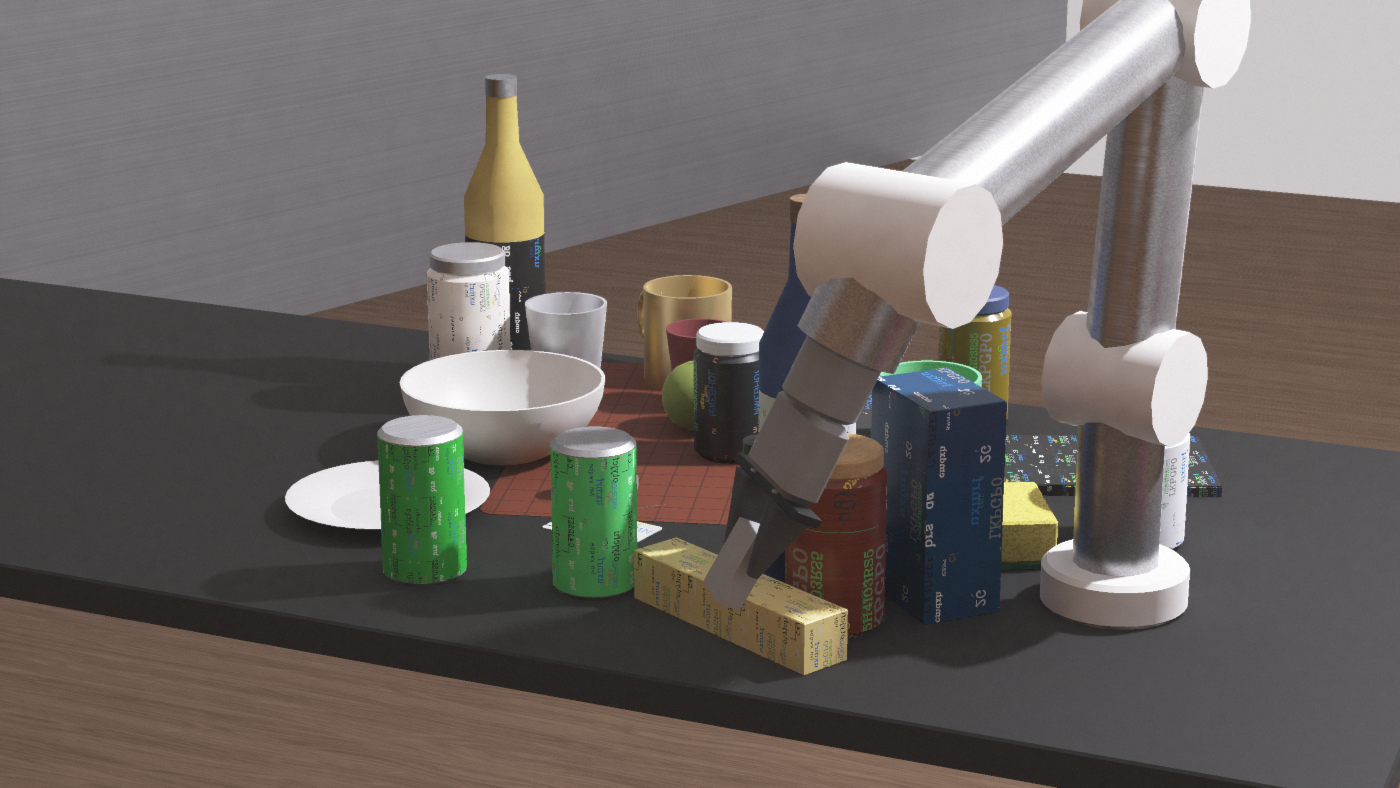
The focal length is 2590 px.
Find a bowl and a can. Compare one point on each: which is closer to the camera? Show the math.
Bowl: at (506, 390), depth ≈ 239.7 cm
Can: at (422, 500), depth ≈ 199.9 cm
Compare the depths: 199.9 < 239.7
Answer: can
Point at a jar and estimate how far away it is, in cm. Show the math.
Location: (725, 389)
Edges: (723, 462), (729, 322)
Size in the image = √((729 - 723)² + (462 - 322)²) = 140 px
Real size ≈ 12.4 cm
Distance from the camera = focal length · real size / size in the image = 2590 · 12.4 / 140 = 229.4 cm
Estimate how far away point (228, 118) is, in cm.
527.6
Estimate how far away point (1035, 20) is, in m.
7.280
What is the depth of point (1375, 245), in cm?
608.7
